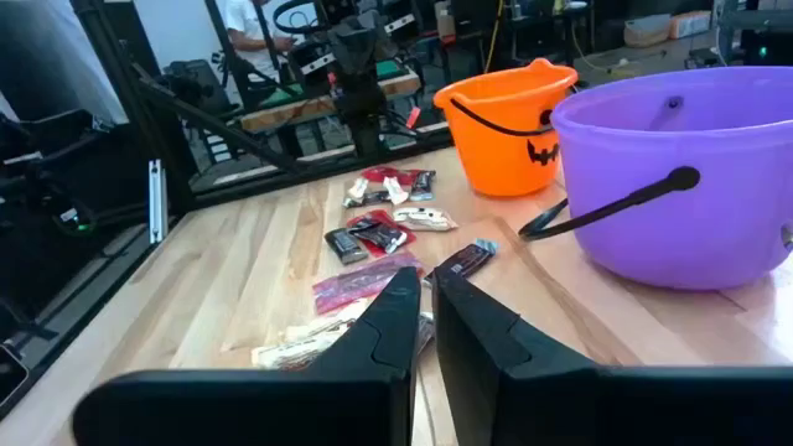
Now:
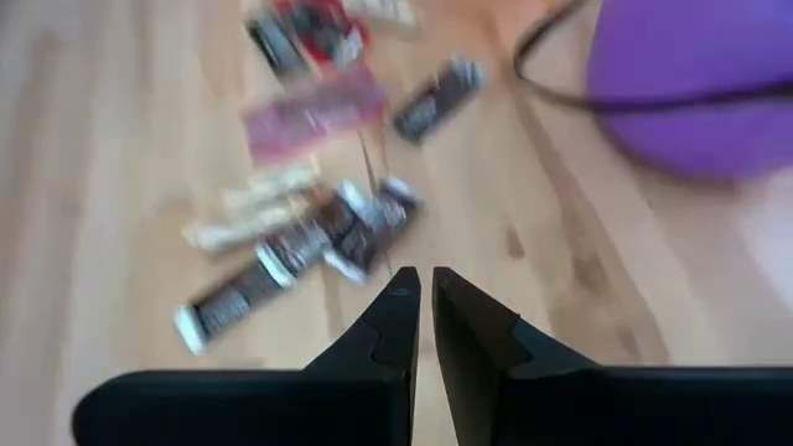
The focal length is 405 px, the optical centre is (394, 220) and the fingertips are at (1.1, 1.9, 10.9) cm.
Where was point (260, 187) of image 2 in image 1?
[318, 323]
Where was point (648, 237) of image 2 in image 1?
[652, 329]
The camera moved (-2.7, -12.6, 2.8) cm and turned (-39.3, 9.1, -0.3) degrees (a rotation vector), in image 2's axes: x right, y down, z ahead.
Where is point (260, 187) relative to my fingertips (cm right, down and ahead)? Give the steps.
Same point in image 1: (318, 323)
Lens distortion: small
With the camera's turn undone = (318, 323) rotated by (39.3, -9.1, 0.3) degrees = (238, 28)
Shift in y = 28 - 187 = -159 px
Pixels from centre = 28 - 220 = -192 px
Depth = (focal length * move down - pixels from centre * move ahead) / shift = (405 * (-12.6) - (-192) * 2.8) / (-159) = (-5103 - (-537.6)) / (-159) = -4565.4 / (-159) = 28.7 cm
Right of the camera = (x - centre x) * depth / focal length = (260 - 394) * 28.7 / 405 = -9.5 cm
Down from the camera = (y - centre y) * depth / focal length = (187 - 220) * 28.7 / 405 = -2.3 cm
Offset = (right, down, depth) - fingertips = (-9.5, -2.3, 28.7) - (1.1, 1.9, 10.9) = (-10.6, -4.2, 17.8) cm
Between the fingers? no
